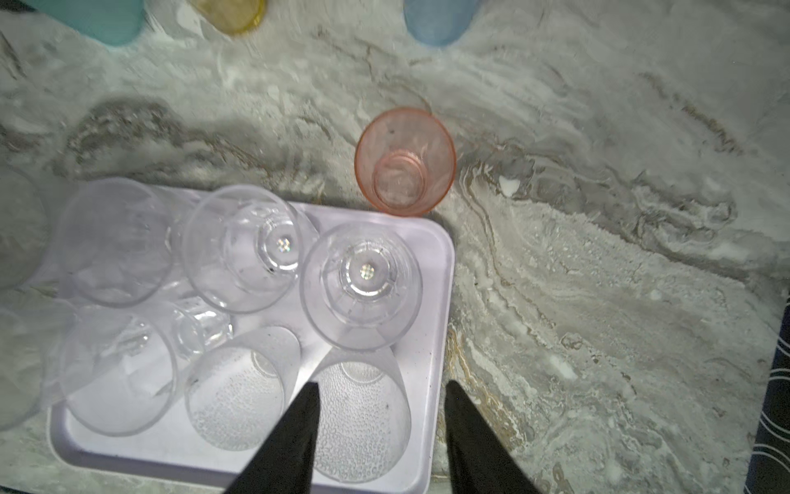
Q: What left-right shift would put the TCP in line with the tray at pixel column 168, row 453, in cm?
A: 21.6 cm to the left.
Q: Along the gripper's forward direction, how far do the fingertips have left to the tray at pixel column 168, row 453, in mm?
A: 95 mm.
